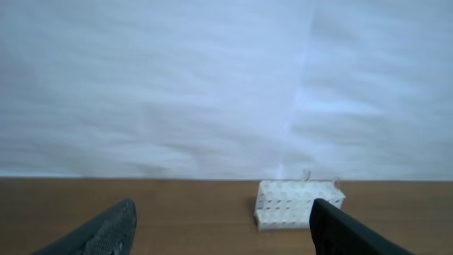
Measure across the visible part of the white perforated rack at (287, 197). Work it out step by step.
Real size ≈ 10.3 cm
Opposite edges: (300, 180), (300, 227)
Size in pixels = 227 - 180 = 47 px
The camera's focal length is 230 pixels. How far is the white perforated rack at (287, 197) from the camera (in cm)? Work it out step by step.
Distance = focal length · real size / size in pixels = 230 · 10.3 / 47 = 50.4 cm
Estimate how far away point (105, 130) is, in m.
0.580
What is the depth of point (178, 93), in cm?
56.1
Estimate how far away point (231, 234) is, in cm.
48.4
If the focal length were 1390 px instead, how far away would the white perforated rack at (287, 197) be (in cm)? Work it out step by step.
Distance = focal length · real size / size in pixels = 1390 · 10.3 / 47 = 304.6 cm
